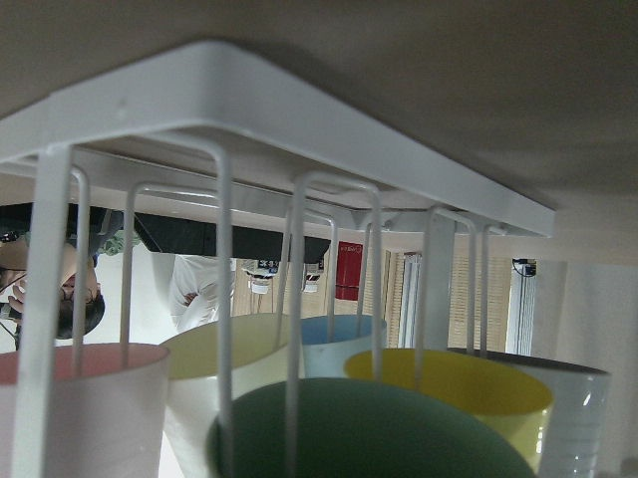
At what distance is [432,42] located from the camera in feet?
0.239

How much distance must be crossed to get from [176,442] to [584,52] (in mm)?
204

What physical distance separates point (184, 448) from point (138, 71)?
16.6cm

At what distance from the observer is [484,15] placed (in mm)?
64

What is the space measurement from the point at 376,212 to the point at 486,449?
3.36 inches

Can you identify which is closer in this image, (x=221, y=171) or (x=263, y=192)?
(x=221, y=171)

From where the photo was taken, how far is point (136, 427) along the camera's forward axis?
150mm

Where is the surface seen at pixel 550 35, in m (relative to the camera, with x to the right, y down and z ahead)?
(0.034, -0.030, 0.067)

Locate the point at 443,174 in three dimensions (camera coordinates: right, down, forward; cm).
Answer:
(3.8, -2.1, 14.2)

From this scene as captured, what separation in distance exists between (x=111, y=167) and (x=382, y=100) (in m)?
0.127

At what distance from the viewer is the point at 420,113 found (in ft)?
0.350

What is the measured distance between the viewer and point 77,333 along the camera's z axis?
0.563ft

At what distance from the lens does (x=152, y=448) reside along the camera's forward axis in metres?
0.160

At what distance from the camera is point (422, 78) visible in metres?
0.087

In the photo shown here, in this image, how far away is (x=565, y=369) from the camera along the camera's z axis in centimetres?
19.8

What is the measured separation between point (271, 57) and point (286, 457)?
122 mm

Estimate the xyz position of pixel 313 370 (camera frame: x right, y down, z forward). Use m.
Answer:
(-0.003, 0.067, 0.239)

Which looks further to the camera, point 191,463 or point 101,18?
point 191,463

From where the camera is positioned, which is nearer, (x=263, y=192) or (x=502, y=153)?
(x=502, y=153)

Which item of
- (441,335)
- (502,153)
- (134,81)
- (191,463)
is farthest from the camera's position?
(441,335)

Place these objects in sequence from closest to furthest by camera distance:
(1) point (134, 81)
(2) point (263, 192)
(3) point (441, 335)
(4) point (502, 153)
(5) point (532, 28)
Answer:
(5) point (532, 28), (1) point (134, 81), (4) point (502, 153), (2) point (263, 192), (3) point (441, 335)

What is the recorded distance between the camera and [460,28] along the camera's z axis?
68mm
